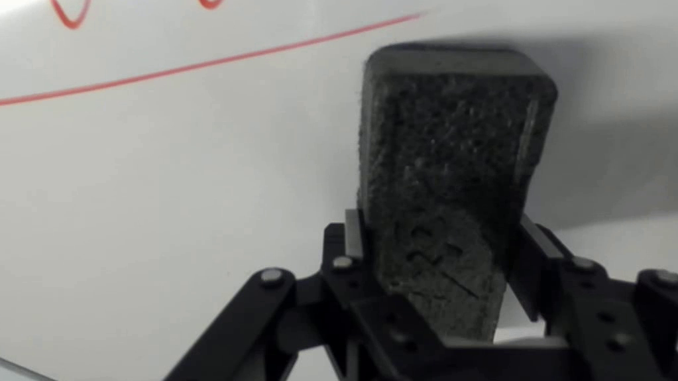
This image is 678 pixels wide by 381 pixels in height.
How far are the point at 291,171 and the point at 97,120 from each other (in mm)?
72

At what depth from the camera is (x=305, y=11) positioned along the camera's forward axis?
0.142 meters

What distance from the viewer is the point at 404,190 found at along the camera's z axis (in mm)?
134

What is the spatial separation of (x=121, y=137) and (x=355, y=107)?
0.087m

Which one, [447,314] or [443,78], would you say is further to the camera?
[447,314]

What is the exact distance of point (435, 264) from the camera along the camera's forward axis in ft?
0.479

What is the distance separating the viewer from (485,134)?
0.413 feet

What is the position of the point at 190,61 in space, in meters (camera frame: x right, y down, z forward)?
(-0.050, -0.043, 0.151)

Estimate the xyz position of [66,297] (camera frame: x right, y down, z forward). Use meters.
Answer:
(-0.126, 0.049, 0.213)

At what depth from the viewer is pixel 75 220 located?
0.617 feet

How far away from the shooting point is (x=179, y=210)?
7.28 inches

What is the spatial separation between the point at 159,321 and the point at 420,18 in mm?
181

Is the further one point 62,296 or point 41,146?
point 62,296

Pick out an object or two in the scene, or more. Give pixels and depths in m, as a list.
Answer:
- dark eraser [452,161]: 0.130 m

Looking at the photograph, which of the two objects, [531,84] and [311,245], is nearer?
[531,84]

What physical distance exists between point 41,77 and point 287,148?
0.087 m

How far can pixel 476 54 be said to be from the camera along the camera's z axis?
138mm

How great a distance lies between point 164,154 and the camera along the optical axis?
171 mm
